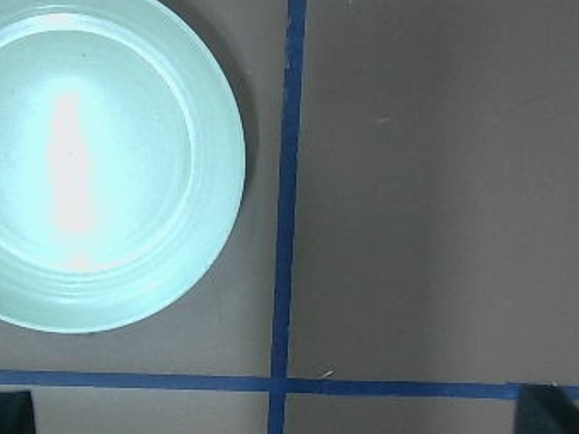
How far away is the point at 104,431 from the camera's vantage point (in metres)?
0.491

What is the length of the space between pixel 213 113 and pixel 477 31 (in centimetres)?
14.7

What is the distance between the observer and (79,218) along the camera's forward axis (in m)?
0.445

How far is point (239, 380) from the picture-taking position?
48.7 centimetres

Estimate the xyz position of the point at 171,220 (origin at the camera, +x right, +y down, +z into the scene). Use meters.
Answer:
(-0.067, 0.002, 0.446)

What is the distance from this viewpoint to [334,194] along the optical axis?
0.457 m

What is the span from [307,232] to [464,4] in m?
0.150

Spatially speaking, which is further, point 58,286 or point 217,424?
point 217,424

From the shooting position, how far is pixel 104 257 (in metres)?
0.451

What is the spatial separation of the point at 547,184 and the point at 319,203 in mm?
128

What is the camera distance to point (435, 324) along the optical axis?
0.483 m

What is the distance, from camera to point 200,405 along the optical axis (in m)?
0.490

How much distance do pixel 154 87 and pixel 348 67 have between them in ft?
0.347

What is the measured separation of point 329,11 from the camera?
0.428m

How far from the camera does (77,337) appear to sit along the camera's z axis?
472mm

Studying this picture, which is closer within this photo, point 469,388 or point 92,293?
point 92,293

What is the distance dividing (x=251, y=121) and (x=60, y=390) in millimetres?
204

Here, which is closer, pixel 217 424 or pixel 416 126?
pixel 416 126

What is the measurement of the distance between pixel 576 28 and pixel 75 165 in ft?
0.921

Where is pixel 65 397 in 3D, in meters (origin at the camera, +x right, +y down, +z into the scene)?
(-0.138, 0.112, 0.483)

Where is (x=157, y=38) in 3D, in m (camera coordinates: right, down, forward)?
(-0.069, -0.094, 0.414)
